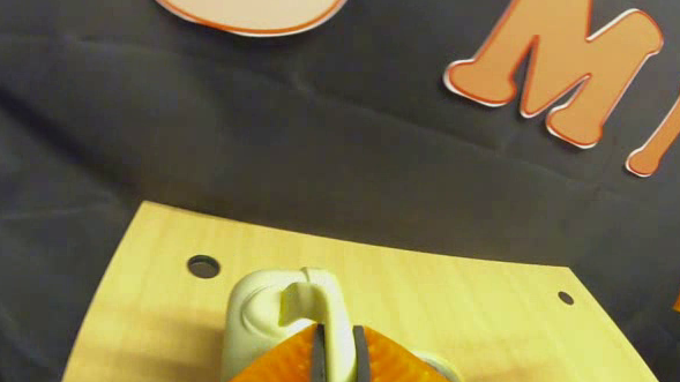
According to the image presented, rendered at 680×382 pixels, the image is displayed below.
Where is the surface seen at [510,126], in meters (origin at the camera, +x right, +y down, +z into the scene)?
(0.272, -0.116, 0.536)

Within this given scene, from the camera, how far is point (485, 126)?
21.29 inches

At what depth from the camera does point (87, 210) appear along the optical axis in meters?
0.599

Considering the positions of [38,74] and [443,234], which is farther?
[443,234]

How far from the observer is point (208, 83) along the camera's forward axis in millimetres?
478

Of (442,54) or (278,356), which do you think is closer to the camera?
(278,356)

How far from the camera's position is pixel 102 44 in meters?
0.405

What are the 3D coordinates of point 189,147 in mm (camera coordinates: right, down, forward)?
(-242, -79, 557)

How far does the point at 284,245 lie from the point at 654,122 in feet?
2.505

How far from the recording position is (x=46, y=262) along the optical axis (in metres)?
0.566

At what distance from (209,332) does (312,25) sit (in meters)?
0.489

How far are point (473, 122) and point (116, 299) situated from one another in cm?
61.2

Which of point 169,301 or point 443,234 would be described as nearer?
point 169,301

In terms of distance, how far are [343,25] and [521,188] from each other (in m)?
0.447

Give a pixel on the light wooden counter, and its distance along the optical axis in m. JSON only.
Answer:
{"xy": [148, 335], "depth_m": 0.412}

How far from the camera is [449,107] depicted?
52.1cm

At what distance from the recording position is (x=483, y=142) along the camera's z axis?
1.835ft

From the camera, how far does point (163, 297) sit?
0.480m
